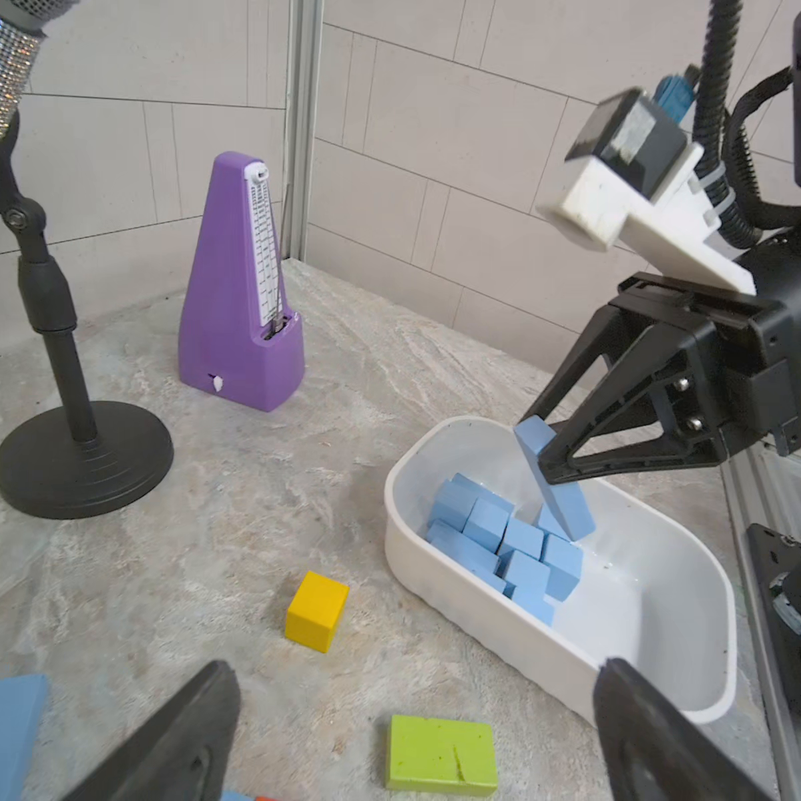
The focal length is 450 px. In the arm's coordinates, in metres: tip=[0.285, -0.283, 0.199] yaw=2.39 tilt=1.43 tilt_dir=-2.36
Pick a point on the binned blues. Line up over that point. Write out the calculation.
Binned blues: pixel (498, 548)
Where the gripper would land: below the picture
Error right in the picture ≈ 0.094 m
Error up in the picture ≈ 0.177 m
Picture right, in the arm's axes = (cos(yaw), sin(yaw)) = (cos(2.39), sin(2.39)) = (-0.731, 0.683)
Picture up, in the arm's axes = (-sin(yaw), cos(yaw)) = (-0.683, -0.731)
Move = error right × picture right + error up × picture up = 0.094 × (-0.731, 0.683) + 0.177 × (-0.683, -0.731) = (-0.190, -0.065) m
New position = tip + move = (0.285, -0.283) + (-0.190, -0.065) = (0.095, -0.348) m
Distance to move = √((-0.190)² + (-0.065)²) = 0.201 m
Lined up already (within 0.02 m)? 0.201 ≥ 0.02, so no
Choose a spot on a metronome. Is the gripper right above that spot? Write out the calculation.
Metronome: pixel (240, 290)
Where the gripper would land: below the picture
Error right in the picture ≈ -0.140 m
Error up in the picture ≈ 0.321 m
Picture right, in the arm's axes = (cos(yaw), sin(yaw)) = (cos(2.39), sin(2.39)) = (-0.731, 0.683)
Picture up, in the arm's axes = (-sin(yaw), cos(yaw)) = (-0.683, -0.731)
Move = error right × picture right + error up × picture up = -0.140 × (-0.731, 0.683) + 0.321 × (-0.683, -0.731) = (-0.117, -0.330) m
New position = tip + move = (0.285, -0.283) + (-0.117, -0.330) = (0.168, -0.613) m
Distance to move = √((-0.117)² + (-0.330)²) = 0.350 m
Lined up (within 0.02 m)? 0.350 ≥ 0.02, so no
